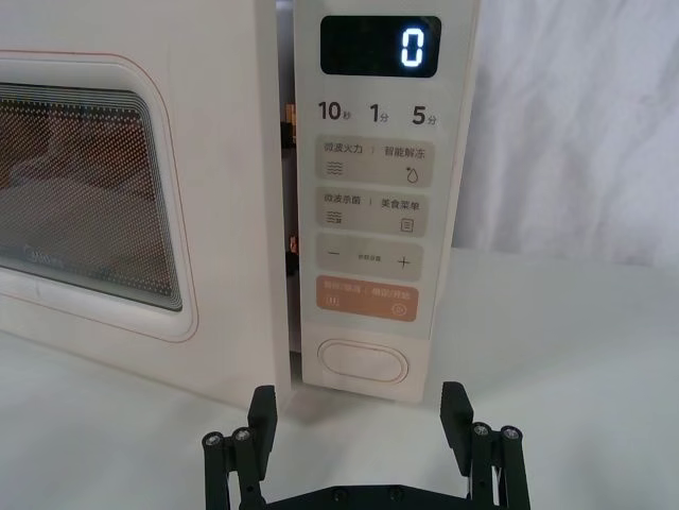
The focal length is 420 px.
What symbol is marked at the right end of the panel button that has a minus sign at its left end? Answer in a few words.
A plus sign
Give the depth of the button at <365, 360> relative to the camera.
about 261 millimetres
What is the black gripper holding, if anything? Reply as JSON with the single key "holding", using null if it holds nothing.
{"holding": null}
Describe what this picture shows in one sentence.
A pale microwave with its door slightly open and a lit digital display stands on a white surface, with the two black fingers of a gripper in the foreground.
